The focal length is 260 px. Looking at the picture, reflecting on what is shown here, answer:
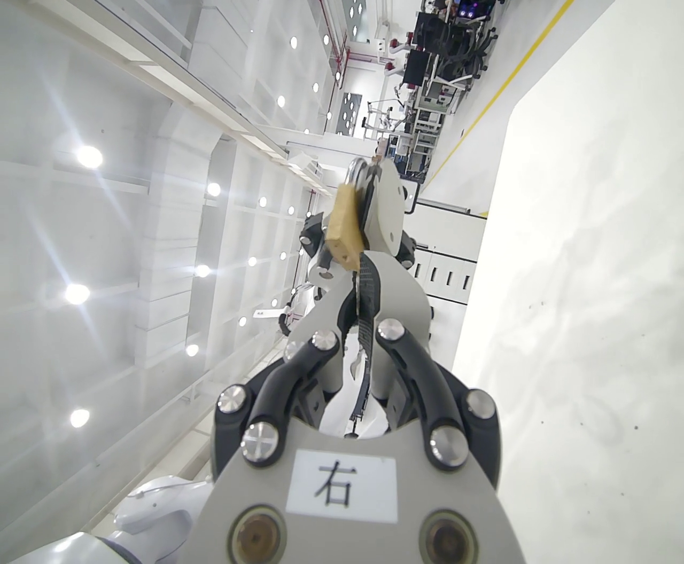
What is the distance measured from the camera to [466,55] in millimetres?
3256

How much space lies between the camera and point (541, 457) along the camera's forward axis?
0.759ft

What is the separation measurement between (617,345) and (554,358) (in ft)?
0.243

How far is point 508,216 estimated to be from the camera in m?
0.414

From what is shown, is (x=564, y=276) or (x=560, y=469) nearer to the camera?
(x=560, y=469)

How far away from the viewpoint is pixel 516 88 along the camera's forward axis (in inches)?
86.46

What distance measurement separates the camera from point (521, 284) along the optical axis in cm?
34.0

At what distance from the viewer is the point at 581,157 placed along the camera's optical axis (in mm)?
267

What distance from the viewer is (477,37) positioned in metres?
3.284

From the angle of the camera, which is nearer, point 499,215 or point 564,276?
point 564,276

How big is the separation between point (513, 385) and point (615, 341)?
152 millimetres

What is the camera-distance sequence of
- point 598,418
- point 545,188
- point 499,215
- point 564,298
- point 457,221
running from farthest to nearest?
point 457,221 → point 499,215 → point 545,188 → point 564,298 → point 598,418

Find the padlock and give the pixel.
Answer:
(345, 229)

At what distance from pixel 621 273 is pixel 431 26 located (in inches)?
178.14

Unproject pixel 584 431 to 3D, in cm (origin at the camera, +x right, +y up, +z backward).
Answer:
(20.1, -14.2, -19.2)

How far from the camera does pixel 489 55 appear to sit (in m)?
3.197

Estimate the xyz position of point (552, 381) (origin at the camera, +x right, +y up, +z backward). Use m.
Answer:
(0.212, -0.121, -0.244)

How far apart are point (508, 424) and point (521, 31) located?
11.376ft
